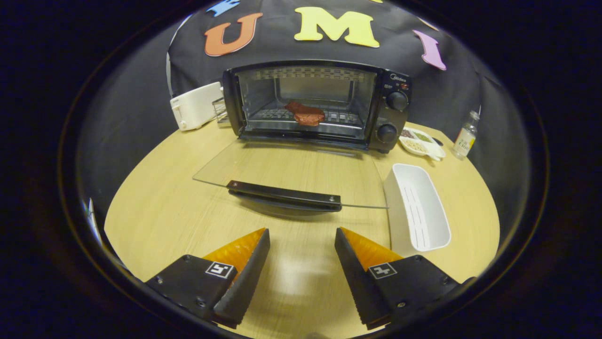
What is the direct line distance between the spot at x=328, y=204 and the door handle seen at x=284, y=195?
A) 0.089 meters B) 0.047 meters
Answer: B
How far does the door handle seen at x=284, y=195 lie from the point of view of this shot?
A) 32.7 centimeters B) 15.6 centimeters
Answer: B
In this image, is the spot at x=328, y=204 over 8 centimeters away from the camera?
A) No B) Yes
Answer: B
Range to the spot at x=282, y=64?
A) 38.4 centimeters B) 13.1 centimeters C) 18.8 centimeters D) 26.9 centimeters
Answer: C
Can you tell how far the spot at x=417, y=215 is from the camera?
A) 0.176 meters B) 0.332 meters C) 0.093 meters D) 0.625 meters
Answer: A
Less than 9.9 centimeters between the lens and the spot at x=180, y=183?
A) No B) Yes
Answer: A
